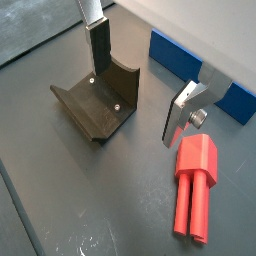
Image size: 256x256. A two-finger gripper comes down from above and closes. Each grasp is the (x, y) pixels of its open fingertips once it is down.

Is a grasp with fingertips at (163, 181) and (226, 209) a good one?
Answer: Yes

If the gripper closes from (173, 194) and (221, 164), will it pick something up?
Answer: Yes

